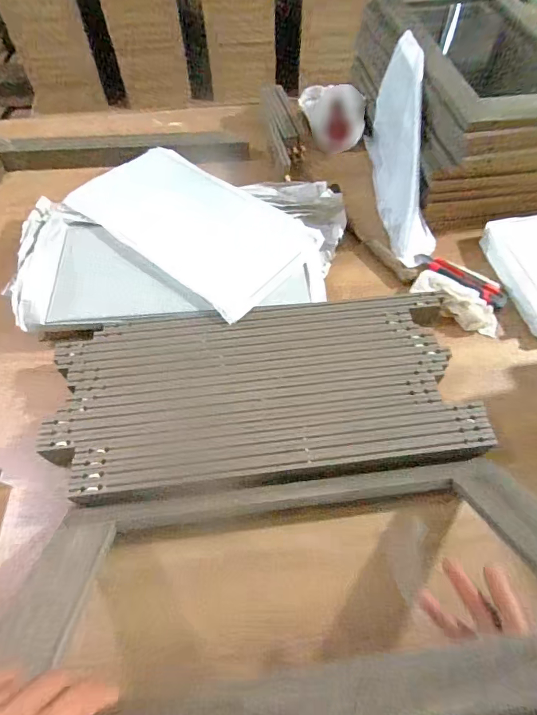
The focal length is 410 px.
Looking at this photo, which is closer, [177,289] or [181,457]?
[181,457]

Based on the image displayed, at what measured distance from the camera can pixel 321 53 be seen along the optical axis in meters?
1.840

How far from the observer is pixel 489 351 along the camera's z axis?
66.4 centimetres

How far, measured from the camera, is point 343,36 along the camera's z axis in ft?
5.795

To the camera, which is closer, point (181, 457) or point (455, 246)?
point (181, 457)

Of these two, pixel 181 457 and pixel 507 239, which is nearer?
pixel 181 457

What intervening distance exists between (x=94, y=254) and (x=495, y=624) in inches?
28.35

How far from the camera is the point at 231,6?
5.792ft

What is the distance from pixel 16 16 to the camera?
1.809 m

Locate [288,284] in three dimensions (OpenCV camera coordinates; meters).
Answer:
(0.033, -0.118, 0.666)

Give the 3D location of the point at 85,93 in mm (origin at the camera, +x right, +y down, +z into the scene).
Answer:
(-898, -1293, 2018)

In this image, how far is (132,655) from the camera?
0.436 meters

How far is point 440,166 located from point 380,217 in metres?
0.153

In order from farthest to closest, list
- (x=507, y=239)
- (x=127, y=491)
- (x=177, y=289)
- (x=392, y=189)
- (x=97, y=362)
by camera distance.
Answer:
(x=392, y=189) > (x=507, y=239) > (x=177, y=289) > (x=97, y=362) > (x=127, y=491)

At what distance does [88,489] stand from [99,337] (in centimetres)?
23.1

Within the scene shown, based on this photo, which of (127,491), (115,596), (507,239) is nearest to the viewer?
(115,596)

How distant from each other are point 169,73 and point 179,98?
10.5 centimetres

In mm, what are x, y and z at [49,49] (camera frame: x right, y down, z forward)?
(-1009, -1420, 1901)

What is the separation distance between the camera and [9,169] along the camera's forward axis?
0.904 metres

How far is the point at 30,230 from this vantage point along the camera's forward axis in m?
0.723

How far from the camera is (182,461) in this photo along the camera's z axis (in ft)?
1.737

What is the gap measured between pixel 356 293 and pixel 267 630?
0.517 metres

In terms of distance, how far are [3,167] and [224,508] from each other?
888mm
